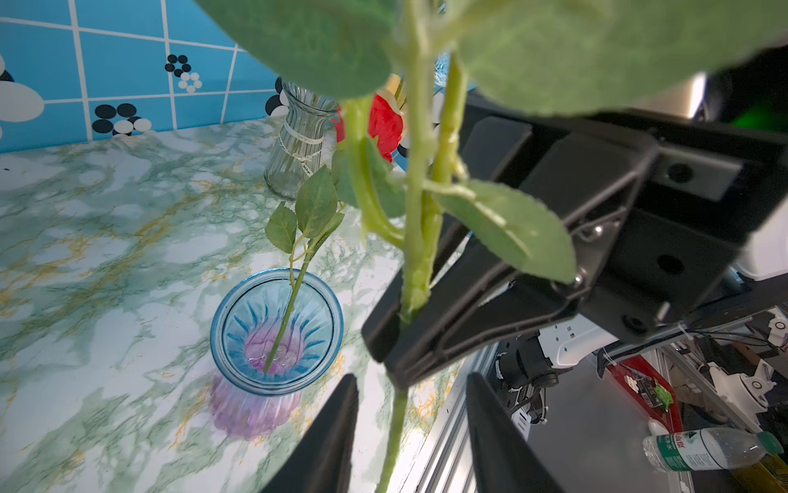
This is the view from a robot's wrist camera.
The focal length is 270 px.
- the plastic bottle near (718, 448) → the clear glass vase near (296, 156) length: 1011 mm
